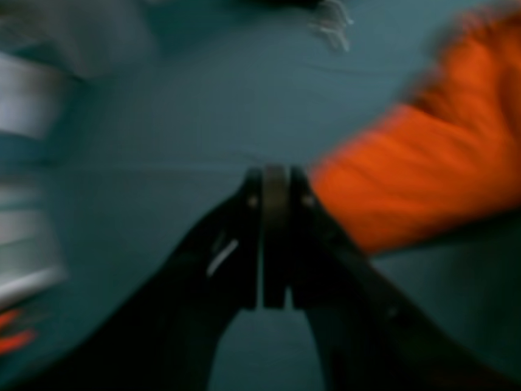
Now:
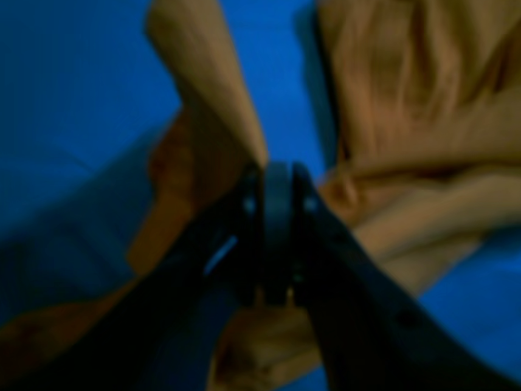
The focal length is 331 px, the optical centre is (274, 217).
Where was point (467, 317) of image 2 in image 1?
out of view
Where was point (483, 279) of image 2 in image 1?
out of view
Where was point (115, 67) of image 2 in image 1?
[296, 98]
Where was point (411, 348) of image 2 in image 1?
on the gripper
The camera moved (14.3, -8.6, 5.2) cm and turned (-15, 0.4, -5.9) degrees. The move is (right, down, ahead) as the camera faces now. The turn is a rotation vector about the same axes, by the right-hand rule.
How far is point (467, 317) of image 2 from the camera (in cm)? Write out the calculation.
In image 1: out of view, so can't triangulate
Depth by eye ≈ 25.6 cm
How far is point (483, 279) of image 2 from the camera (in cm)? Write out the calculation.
In image 1: out of view, so can't triangulate
Depth by eye ≈ 25.5 cm
